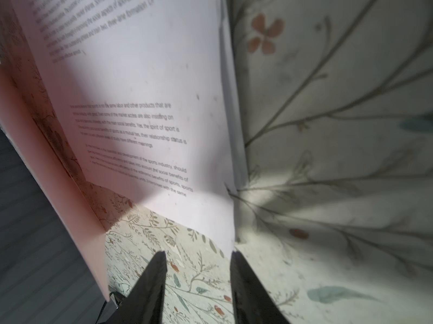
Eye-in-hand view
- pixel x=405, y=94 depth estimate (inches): 2
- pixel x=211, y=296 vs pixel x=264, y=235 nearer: pixel x=264, y=235
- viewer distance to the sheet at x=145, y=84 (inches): 4
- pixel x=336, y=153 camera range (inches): 3
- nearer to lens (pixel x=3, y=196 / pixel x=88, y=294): pixel x=3, y=196
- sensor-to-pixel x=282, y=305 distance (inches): 5
